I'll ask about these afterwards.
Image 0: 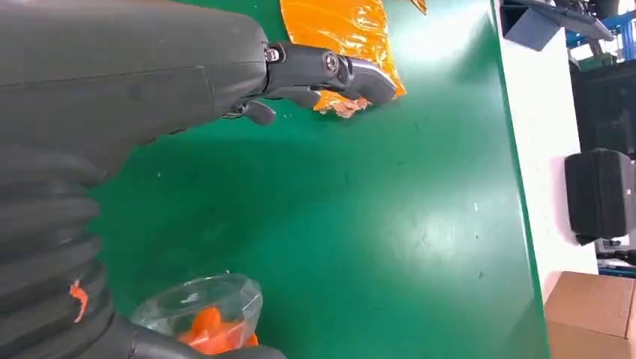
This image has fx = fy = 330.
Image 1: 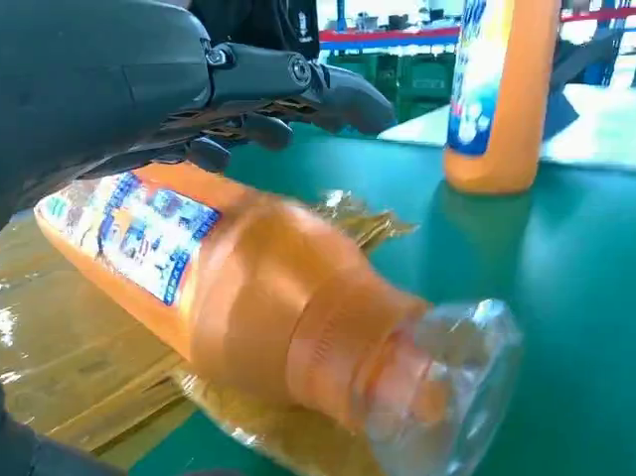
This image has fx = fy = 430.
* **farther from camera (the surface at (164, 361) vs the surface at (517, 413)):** The surface at (164, 361)
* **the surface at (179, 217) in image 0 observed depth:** 160 mm
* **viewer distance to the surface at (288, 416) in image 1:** 182 mm
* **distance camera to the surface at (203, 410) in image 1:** 194 mm
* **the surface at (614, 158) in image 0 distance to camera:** 800 mm
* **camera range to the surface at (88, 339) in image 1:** 242 mm
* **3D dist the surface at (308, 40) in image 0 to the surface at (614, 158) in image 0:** 941 mm
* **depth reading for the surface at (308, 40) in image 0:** 227 mm
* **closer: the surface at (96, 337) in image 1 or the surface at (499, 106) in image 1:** The surface at (96, 337) in image 1
